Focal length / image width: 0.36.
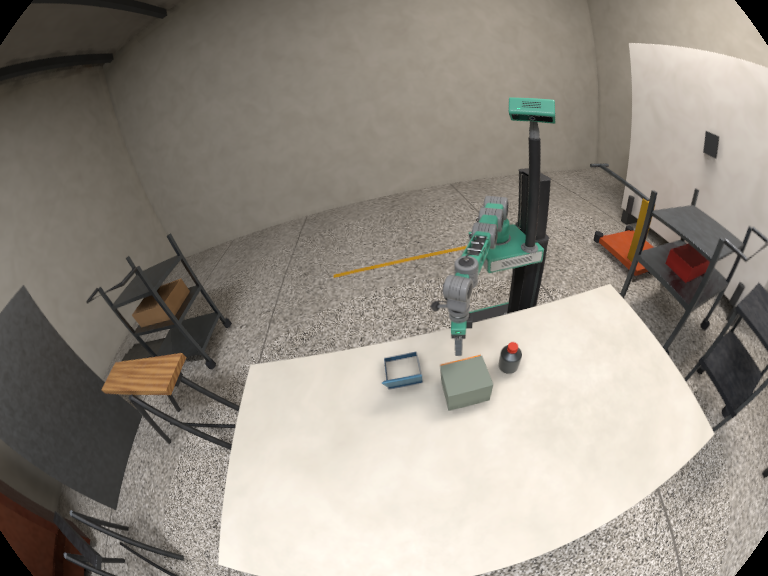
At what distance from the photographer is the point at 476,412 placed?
2.881 ft

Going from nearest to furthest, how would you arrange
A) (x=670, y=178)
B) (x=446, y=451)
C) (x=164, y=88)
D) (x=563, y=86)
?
(x=446, y=451) → (x=670, y=178) → (x=164, y=88) → (x=563, y=86)

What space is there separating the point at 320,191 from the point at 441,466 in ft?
15.857

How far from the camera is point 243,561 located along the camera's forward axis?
519 mm

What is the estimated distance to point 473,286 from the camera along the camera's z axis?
0.816 m

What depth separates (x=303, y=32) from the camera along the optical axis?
2896 mm

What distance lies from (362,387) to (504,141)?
5149 mm

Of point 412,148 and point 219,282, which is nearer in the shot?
point 219,282

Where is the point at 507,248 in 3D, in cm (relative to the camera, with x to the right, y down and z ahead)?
(60.7, -19.4, 124.3)

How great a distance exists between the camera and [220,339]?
8.905 ft

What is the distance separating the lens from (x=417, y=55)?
333.0 cm

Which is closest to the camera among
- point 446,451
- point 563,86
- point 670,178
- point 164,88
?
point 446,451

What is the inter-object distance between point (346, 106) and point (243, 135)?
1.889m

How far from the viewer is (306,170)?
4.463 meters

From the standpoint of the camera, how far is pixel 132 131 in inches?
126.00

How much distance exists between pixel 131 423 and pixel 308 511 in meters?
2.752

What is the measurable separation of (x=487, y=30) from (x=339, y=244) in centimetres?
459.2

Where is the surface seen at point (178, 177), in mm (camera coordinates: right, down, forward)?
(-4110, -2210, 4078)

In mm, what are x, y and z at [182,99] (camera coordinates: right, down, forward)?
(-3667, -3430, 3166)

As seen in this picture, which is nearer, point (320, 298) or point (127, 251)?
point (320, 298)

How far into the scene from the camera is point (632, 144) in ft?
7.230

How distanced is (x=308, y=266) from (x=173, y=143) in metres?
3.947

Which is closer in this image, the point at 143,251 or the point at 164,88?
the point at 164,88
